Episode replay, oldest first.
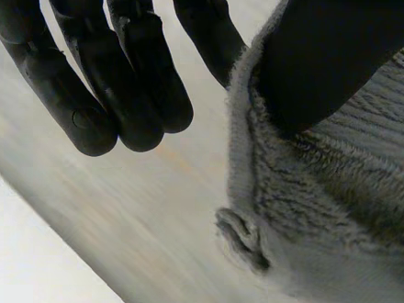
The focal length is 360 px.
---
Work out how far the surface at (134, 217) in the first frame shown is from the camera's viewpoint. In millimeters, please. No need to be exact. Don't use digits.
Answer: Five hundred seventy-seven millimetres
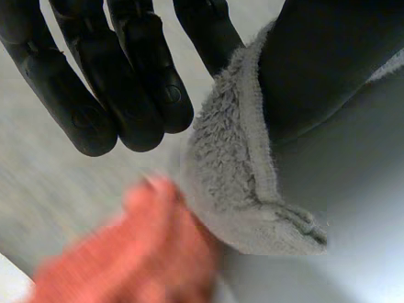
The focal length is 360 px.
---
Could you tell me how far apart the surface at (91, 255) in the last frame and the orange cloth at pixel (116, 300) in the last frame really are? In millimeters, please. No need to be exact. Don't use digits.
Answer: Seventy-seven millimetres
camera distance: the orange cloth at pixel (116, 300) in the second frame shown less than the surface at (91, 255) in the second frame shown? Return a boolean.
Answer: True
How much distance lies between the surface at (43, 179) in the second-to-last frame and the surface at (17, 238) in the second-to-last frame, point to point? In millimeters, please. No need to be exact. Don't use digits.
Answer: One hundred nine millimetres
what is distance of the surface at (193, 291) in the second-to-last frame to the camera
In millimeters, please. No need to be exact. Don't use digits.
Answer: Five hundred forty-two millimetres
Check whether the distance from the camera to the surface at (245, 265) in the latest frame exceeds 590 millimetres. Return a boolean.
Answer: False
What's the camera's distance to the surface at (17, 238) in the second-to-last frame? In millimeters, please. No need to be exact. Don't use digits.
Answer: Five hundred eighty-five millimetres
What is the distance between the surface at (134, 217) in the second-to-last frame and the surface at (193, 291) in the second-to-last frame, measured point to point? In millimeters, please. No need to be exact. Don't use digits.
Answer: One hundred forty-six millimetres
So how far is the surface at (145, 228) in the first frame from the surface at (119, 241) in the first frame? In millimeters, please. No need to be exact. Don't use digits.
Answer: Fifty millimetres
